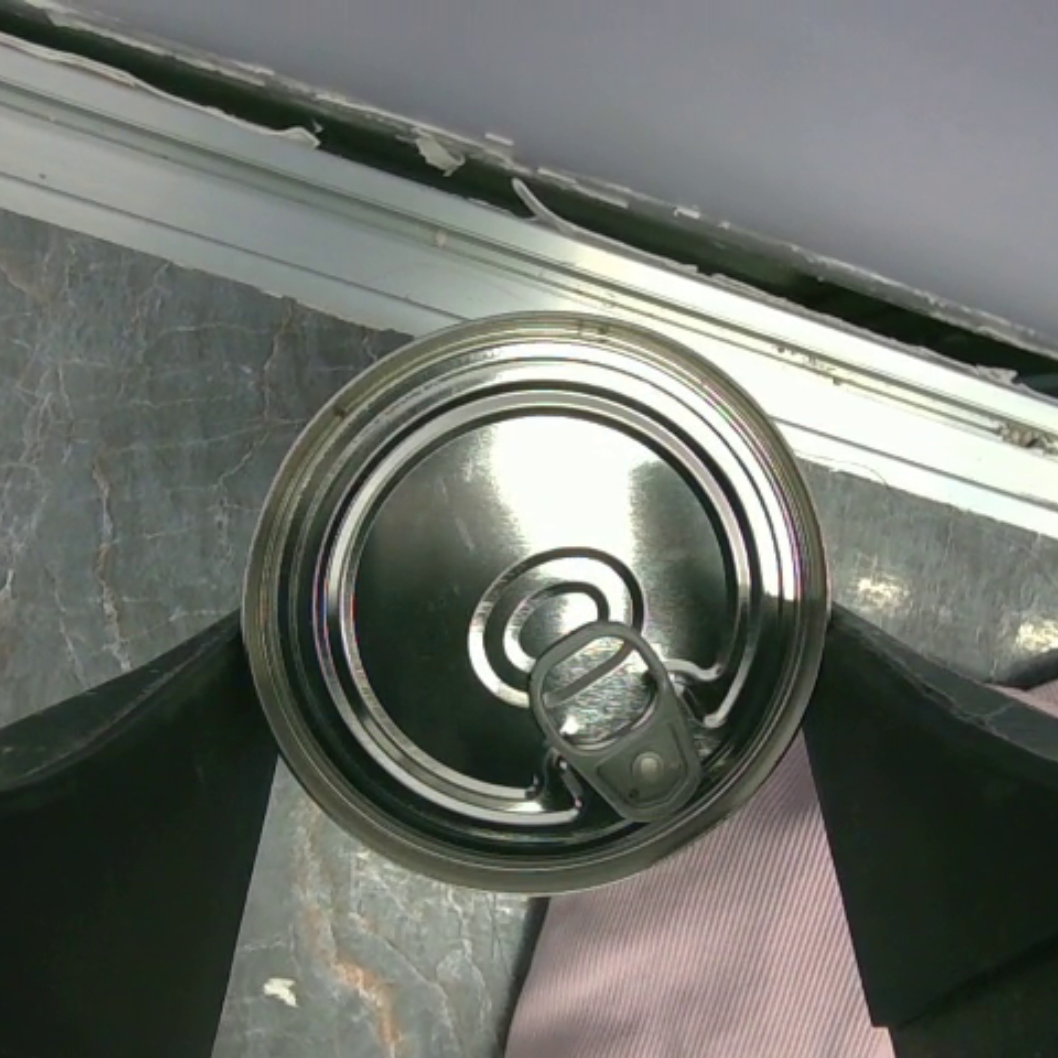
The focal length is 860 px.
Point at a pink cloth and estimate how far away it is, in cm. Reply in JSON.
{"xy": [717, 953], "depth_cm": 20.5}
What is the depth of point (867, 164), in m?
0.243
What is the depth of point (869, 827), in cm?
8.3
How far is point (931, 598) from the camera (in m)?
0.254
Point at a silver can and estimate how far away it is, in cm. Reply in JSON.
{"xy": [536, 583], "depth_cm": 12.3}
